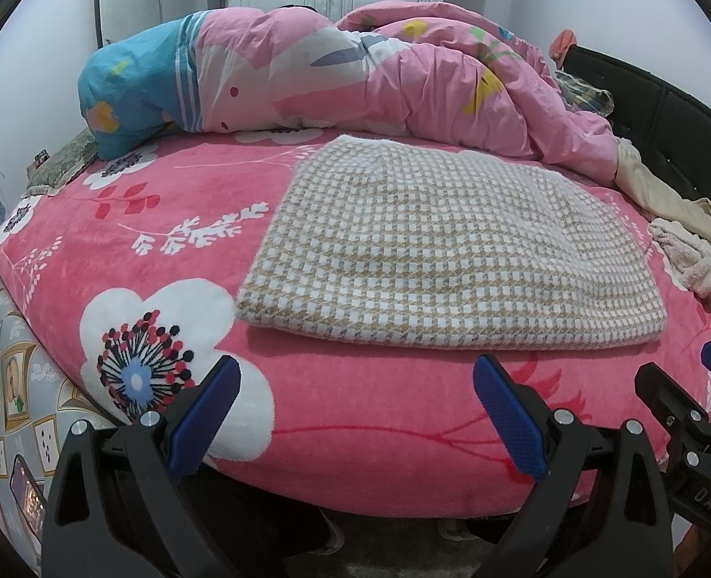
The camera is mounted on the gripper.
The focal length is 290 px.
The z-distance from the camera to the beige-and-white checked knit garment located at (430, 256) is 25.2 cm.
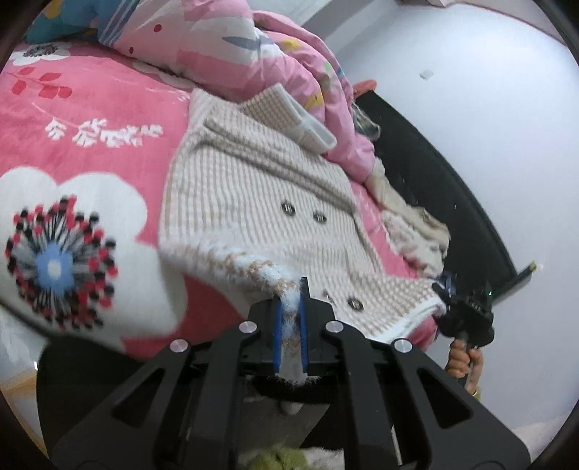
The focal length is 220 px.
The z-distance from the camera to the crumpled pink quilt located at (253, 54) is 41.7 cm.
